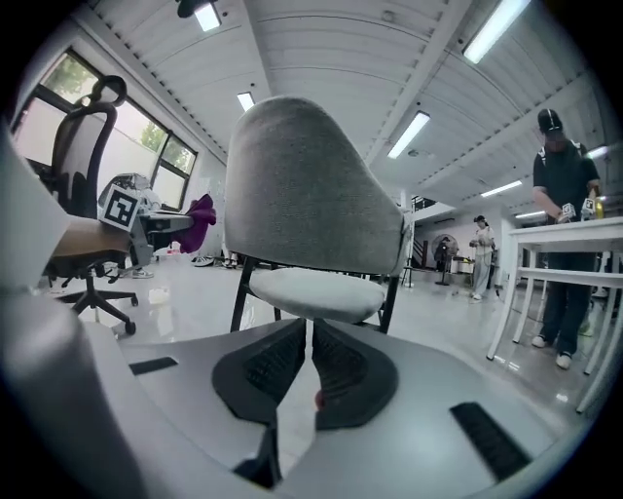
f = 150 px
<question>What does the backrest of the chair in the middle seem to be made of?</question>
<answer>It seems to be covered in woven fabric.</answer>
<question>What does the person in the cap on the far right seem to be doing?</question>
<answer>They seem to be standing at a white table and handling something on it.</answer>
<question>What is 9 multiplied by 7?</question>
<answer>63</answer>
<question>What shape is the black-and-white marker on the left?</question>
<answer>Square</answer>
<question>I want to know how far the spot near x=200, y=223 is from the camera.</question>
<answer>~0.29 meters.</answer>
